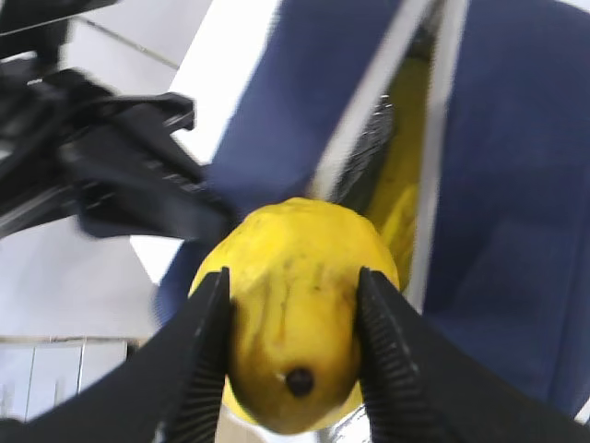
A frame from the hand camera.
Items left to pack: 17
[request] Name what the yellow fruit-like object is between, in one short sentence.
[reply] It is between the two dark fingers of the gripper.
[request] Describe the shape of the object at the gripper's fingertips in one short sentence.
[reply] It is rounded and bulges smoothly, like a piece of fruit.
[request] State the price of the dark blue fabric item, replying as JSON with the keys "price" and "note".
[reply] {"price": null, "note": "The price can't be told from the photo."}
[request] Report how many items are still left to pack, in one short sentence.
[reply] There are 17 items left to pack.
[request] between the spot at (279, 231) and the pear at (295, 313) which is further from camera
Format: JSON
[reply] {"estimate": "spot at (279, 231)"}
